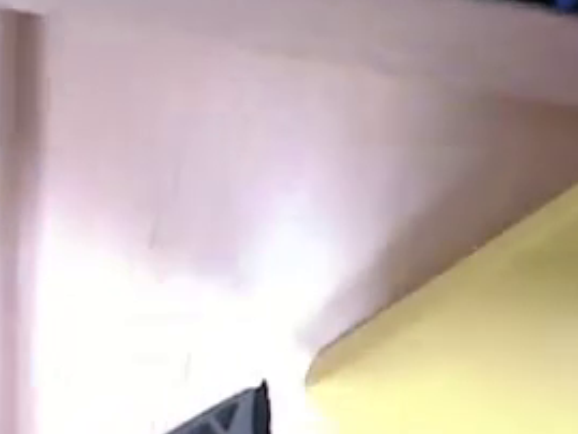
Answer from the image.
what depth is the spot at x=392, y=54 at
Approx. 0.121 m.
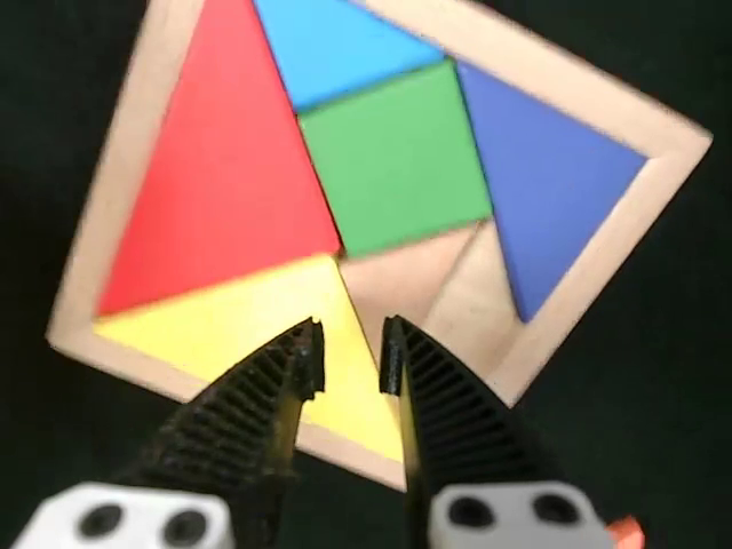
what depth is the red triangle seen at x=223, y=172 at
Approx. 0.121 m.
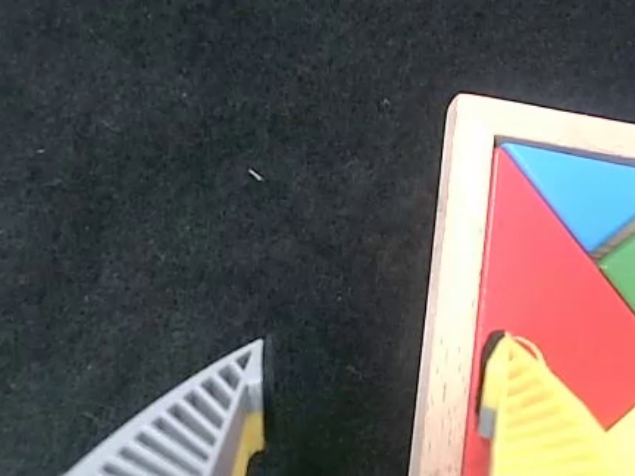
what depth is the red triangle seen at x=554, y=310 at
Approx. 0.154 m.
